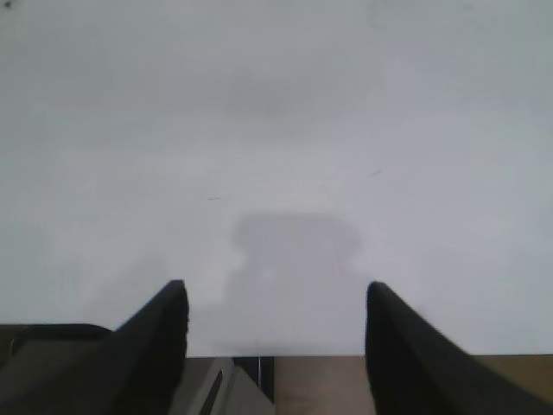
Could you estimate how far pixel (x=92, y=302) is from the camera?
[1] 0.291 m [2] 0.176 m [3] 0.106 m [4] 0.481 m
1
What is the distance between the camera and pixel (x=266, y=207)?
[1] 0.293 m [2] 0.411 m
1
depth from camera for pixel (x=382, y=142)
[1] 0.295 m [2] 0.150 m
1
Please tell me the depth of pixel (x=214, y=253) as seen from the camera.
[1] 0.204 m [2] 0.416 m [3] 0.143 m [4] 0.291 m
4
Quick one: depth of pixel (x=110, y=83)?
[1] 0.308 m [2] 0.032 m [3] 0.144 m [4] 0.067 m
1
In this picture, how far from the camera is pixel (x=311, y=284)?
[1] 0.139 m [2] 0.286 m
2
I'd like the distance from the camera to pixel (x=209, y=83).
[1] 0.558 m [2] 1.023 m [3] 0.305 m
3
